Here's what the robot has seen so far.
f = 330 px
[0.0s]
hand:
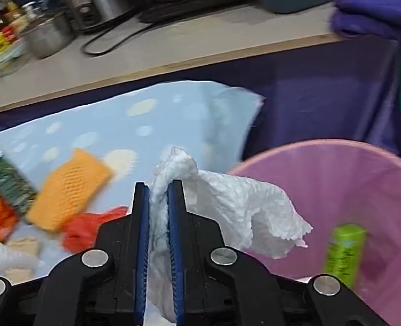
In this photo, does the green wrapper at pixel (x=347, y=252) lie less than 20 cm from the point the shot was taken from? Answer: no
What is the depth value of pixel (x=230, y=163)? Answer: 53 cm
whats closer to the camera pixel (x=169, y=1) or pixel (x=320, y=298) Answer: pixel (x=320, y=298)
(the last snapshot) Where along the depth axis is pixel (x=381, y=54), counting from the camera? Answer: 57 cm
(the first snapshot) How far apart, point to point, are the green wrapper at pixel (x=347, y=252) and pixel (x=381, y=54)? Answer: 42 cm
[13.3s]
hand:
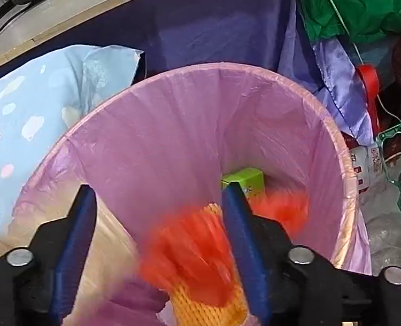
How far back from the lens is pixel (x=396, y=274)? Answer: 7 cm
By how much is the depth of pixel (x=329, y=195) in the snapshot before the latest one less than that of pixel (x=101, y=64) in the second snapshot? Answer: 14 cm
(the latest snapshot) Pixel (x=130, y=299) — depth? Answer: 29 cm
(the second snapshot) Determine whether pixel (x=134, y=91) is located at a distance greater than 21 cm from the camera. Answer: yes
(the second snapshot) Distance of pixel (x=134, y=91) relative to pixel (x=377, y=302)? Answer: 25 cm
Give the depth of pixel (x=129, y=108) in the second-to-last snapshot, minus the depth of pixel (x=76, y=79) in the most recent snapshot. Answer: 13 cm
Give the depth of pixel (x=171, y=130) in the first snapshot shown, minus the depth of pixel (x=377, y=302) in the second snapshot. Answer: 41 cm
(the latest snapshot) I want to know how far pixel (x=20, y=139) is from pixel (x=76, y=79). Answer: 13 cm
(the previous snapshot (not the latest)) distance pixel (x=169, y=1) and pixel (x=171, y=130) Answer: 41 cm
